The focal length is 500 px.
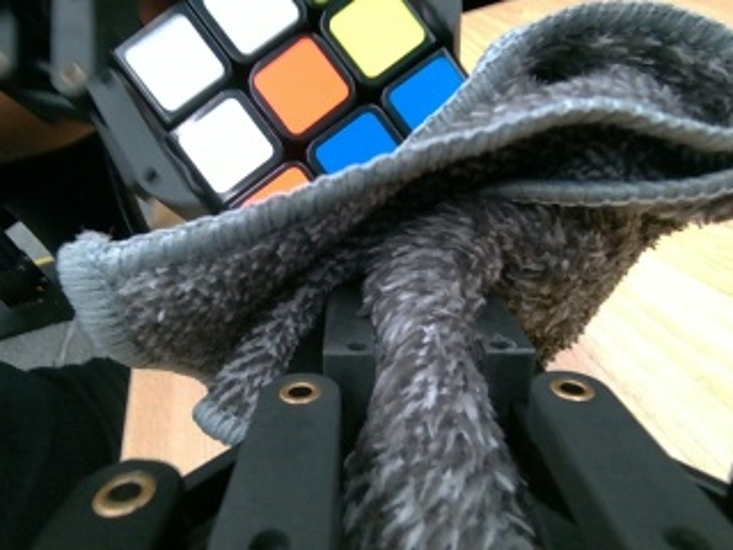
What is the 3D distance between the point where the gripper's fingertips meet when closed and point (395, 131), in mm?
42

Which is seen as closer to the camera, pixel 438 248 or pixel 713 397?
pixel 438 248

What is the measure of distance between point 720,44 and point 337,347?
0.079 meters

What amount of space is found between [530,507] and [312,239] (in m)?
0.052

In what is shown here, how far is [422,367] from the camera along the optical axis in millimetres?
68

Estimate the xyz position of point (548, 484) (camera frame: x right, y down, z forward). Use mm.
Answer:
(23, 26, 62)

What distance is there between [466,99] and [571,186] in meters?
0.024

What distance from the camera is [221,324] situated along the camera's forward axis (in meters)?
0.087

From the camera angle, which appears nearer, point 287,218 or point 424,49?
point 287,218

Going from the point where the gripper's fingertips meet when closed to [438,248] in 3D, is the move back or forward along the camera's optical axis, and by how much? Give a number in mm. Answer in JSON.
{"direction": "back", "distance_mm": 27}

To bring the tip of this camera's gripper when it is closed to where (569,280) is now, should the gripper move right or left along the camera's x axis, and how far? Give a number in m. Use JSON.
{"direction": "right", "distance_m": 0.031}

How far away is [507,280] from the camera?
0.093 meters

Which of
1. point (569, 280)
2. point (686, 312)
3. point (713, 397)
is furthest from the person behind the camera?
point (686, 312)

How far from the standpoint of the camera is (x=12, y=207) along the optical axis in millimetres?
373

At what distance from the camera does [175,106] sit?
0.378 feet

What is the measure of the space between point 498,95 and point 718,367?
0.513 ft

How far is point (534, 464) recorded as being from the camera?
2.59 inches

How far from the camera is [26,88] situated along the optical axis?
4.56 inches

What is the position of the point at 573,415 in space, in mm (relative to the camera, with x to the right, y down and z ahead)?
(27, 18, 64)

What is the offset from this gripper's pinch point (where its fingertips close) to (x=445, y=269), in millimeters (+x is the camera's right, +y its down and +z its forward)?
(5, -7, -30)

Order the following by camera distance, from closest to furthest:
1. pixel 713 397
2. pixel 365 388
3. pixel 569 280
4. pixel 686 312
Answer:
pixel 365 388, pixel 569 280, pixel 713 397, pixel 686 312

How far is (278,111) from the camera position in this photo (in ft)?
0.387

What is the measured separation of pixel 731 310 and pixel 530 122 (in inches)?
6.78

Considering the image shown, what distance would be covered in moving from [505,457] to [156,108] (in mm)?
104

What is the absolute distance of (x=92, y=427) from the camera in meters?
0.258

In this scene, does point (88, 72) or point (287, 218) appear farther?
point (88, 72)

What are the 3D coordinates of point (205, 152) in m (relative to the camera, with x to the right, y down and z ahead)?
(-0.038, -0.029, 0.115)
